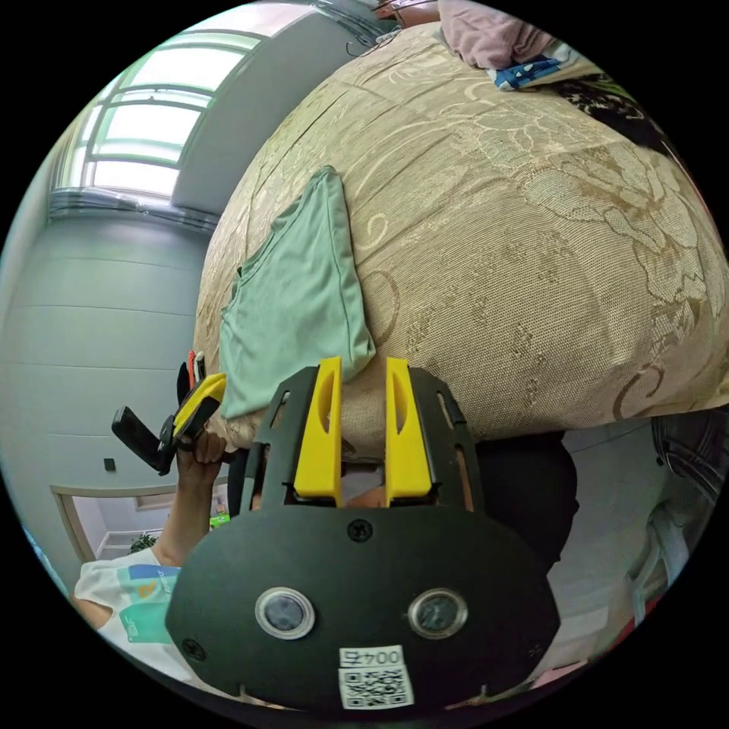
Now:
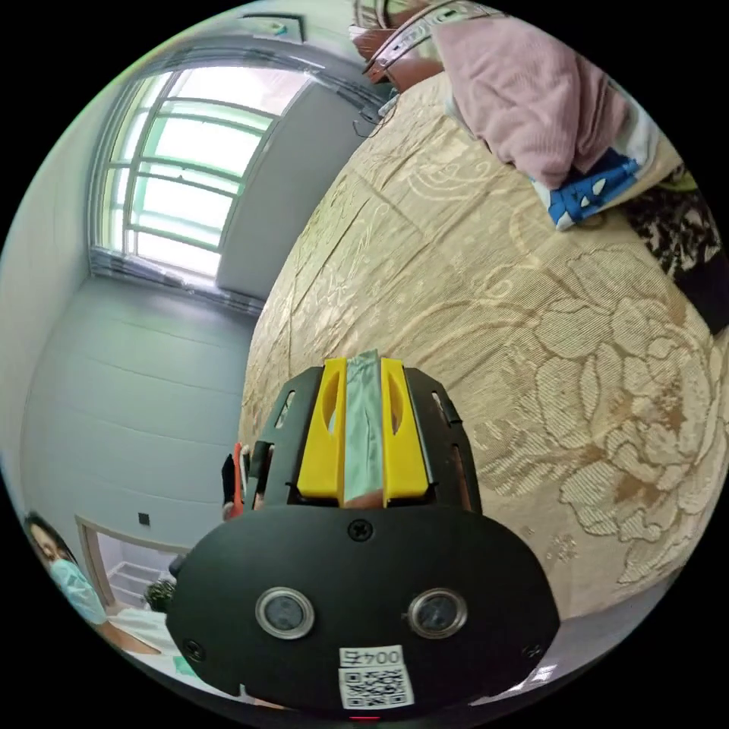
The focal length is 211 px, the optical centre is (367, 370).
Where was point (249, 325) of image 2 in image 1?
[203, 242]
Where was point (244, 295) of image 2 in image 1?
[200, 212]
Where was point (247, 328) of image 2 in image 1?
[201, 246]
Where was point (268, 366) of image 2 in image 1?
[224, 259]
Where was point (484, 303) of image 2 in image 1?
[438, 121]
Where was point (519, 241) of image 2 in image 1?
[471, 95]
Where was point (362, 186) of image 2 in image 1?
[343, 86]
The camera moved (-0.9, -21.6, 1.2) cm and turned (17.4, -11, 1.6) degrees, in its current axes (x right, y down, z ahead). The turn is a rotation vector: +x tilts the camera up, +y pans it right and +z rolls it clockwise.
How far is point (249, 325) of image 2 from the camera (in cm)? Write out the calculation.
Same point in image 1: (203, 242)
Lens distortion: too large to triangulate
Estimated depth ≈ 267.3 cm
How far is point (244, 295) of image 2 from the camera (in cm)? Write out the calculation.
Same point in image 1: (200, 212)
Lens distortion: too large to triangulate
Estimated depth ≈ 242.0 cm
